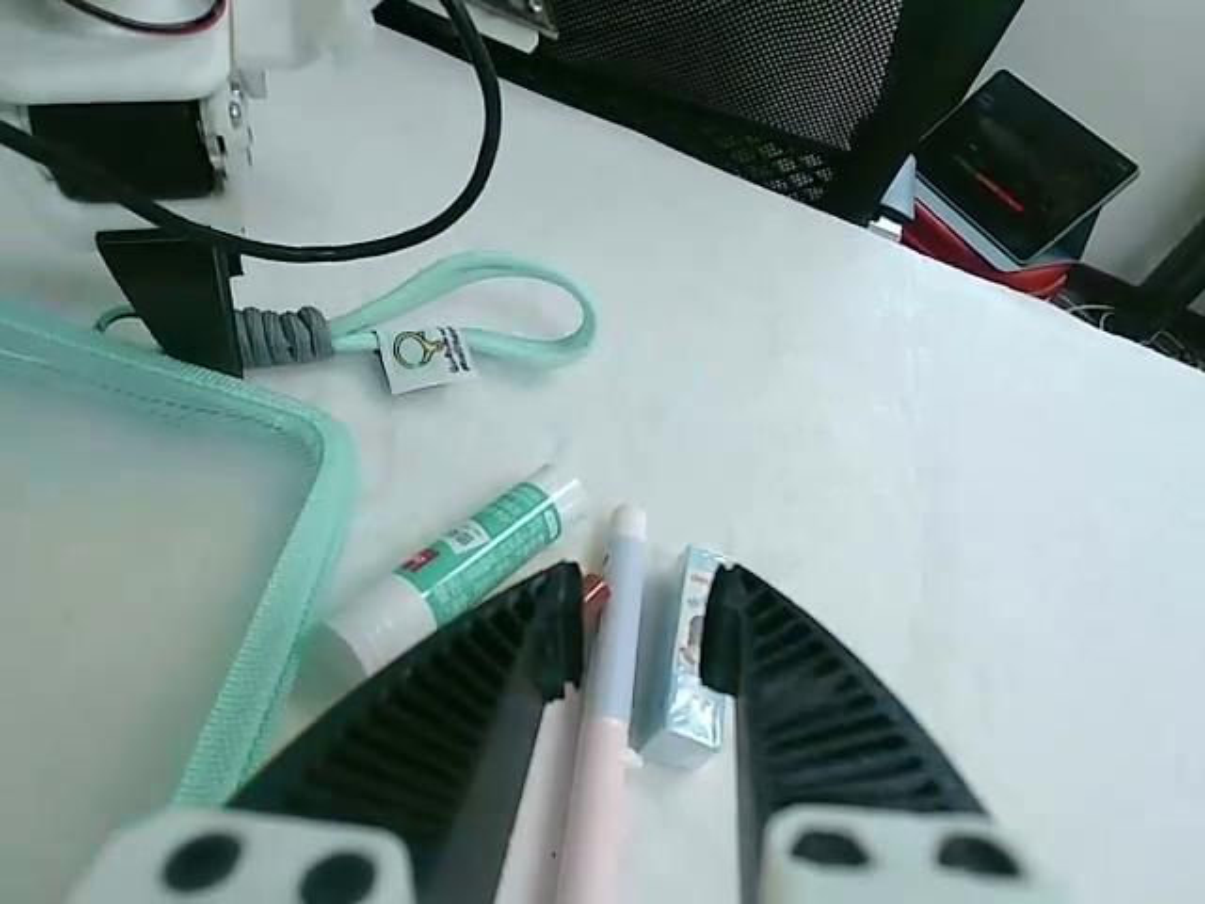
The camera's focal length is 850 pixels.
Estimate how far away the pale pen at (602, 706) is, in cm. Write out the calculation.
Actual span ≈ 1.2 cm
Edges: (584, 704), (630, 710)
Span in the image = √((630 - 584)² + (710 - 704)²) = 46 px
Distance from the camera = focal length · actual span / span in the image = 850 · 1.2 / 46 = 22.2 cm
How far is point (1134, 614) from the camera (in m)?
0.319
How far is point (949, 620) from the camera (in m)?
0.287
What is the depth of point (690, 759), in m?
0.215
